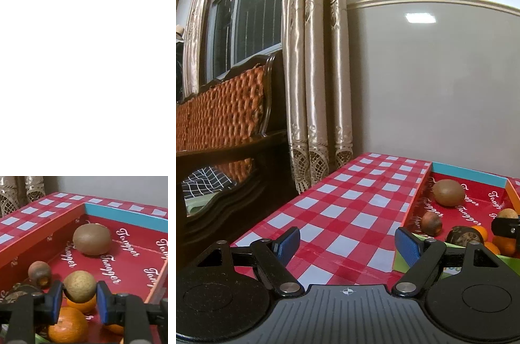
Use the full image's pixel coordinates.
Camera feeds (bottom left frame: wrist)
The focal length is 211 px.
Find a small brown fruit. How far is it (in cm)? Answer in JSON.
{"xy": [40, 273], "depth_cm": 24.4}
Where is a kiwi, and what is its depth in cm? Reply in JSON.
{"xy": [92, 240], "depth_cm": 29.5}
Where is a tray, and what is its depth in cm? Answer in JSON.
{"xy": [131, 215], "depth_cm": 31.6}
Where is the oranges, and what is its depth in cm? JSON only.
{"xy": [68, 323], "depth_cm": 16.7}
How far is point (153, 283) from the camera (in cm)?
25.3
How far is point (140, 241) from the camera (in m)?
0.32
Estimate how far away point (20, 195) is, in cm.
63.5
